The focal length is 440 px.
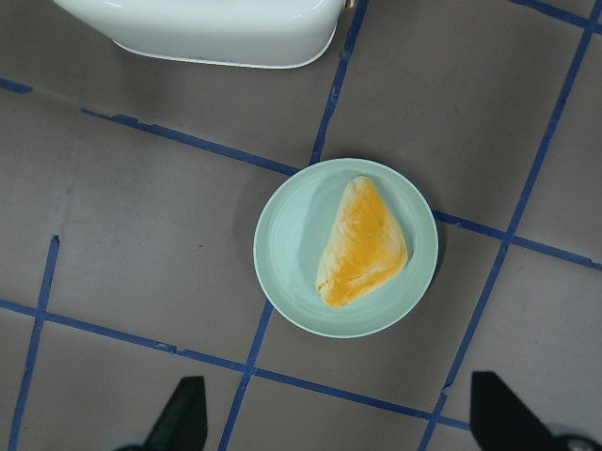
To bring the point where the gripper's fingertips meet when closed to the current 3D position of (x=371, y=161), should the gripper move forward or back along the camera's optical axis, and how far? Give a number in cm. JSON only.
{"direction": "forward", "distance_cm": 29.4}

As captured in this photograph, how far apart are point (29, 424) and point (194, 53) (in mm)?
473

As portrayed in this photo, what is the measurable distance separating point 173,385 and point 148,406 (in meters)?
0.041

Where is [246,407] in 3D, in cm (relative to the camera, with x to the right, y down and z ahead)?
(-6.7, 21.9, 52.6)

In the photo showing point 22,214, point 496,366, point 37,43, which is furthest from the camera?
point 496,366

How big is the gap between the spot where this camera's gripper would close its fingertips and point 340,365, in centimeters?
37.6

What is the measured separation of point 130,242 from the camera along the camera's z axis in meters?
0.483

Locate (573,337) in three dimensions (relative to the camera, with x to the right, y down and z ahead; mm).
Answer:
(324, 135, 523)

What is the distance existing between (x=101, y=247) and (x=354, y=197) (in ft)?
0.927

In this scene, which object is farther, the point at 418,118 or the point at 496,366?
the point at 496,366

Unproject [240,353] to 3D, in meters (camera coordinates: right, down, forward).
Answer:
(-0.073, 0.150, 0.513)

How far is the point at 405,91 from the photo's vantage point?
1.517 feet

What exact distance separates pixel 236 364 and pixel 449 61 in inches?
16.19

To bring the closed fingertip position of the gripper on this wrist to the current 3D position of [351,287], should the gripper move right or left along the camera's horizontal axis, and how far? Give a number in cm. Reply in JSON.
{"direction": "right", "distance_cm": 3.9}

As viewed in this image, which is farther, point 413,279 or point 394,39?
point 413,279

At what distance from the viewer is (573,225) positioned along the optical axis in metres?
0.496

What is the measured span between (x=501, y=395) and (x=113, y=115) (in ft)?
1.473

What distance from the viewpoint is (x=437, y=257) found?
1.633ft

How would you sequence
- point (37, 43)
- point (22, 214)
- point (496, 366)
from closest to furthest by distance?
point (37, 43) → point (22, 214) → point (496, 366)

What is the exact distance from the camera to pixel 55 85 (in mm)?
449

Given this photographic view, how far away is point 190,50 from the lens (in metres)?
0.387

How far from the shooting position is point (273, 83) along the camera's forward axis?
45.6 cm

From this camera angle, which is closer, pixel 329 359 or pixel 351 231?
pixel 351 231

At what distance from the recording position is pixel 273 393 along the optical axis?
52.3cm

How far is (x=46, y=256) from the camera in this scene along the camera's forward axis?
0.483m

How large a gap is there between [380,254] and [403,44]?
0.219 meters

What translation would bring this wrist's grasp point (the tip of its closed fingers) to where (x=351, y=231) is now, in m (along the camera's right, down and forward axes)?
(0.037, -0.051, 0.284)
